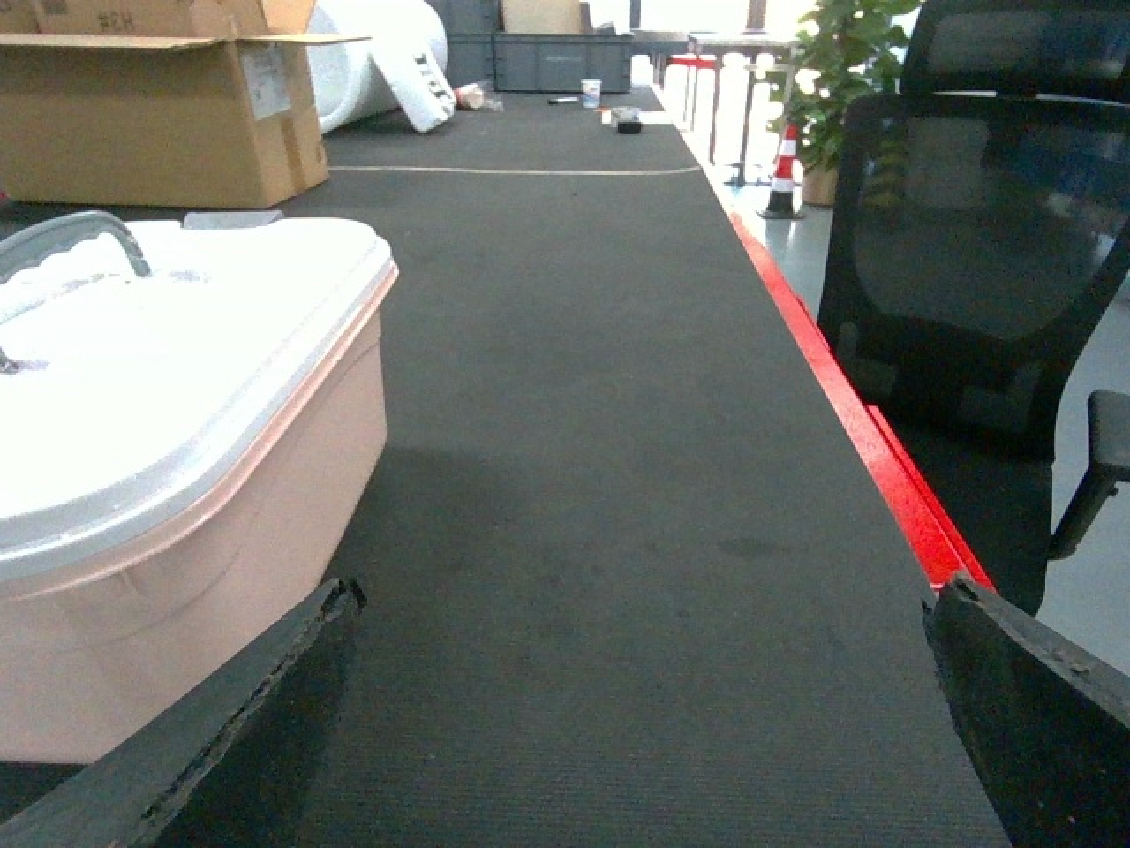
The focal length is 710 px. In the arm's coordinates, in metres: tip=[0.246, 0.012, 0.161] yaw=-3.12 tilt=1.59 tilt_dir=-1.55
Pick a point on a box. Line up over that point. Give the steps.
Box: at (214, 513)
Going straight down, the gripper lands: below the picture
Offset right in the picture ≈ -0.134 m
Offset up in the picture ≈ 0.121 m
Picture right, in the arm's axes = (cos(yaw), sin(yaw)) = (cos(-3.12), sin(-3.12)) = (-1.000, -0.022)
Picture up, in the arm's axes = (-sin(yaw), cos(yaw)) = (0.022, -1.000)
Move = offset right * picture right + offset up * picture up = -0.134 * (-1.000, -0.022) + 0.121 * (0.022, -1.000) = (0.137, -0.118) m
Target = tip + move = (0.246, 0.012) + (0.137, -0.118) = (0.383, -0.106) m
Distance to move = sqrt(0.137^2 + (-0.118)^2) = 0.181 m
Lined up to begin with (within 0.02 m)? 0.181 >= 0.02, so no
